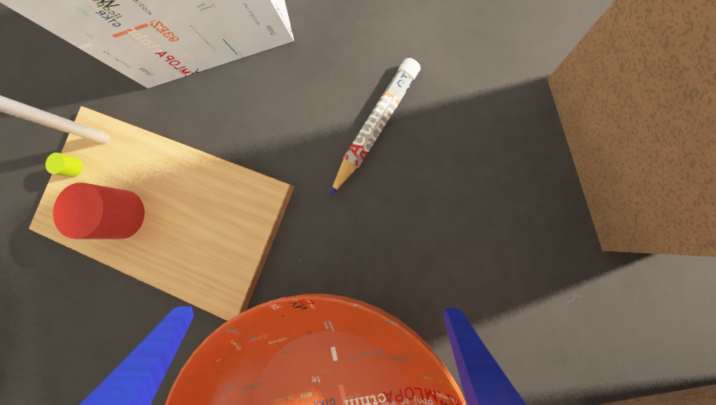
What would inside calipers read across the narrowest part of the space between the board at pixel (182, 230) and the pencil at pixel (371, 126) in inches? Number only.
0.9
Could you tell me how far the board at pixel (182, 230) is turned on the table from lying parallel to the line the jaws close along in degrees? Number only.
21
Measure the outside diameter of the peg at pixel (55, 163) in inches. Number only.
0.5
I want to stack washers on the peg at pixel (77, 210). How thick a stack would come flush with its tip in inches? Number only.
1.2
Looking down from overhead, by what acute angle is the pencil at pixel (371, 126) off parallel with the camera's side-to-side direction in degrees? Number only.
58
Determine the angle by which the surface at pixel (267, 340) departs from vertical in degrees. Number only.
50
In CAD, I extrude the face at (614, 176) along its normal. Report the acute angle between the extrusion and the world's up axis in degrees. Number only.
90
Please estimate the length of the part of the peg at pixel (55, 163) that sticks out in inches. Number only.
0.5
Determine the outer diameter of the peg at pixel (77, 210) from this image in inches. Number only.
1.2
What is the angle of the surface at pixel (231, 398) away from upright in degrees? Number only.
47
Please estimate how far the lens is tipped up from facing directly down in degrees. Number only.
10
